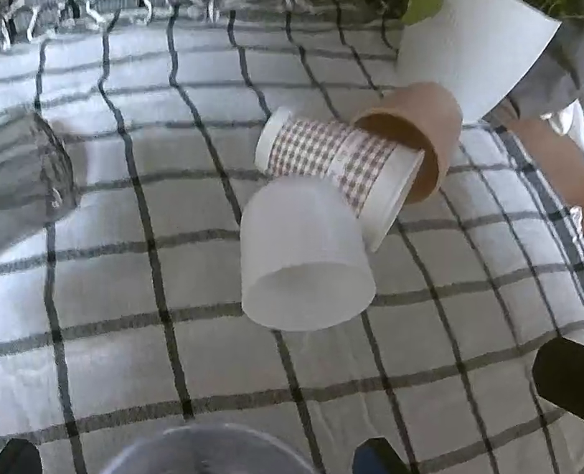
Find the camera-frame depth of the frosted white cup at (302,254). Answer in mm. 204
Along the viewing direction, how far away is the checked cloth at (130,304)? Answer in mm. 232
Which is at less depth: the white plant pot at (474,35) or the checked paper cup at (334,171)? checked paper cup
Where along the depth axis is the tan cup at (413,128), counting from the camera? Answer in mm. 290
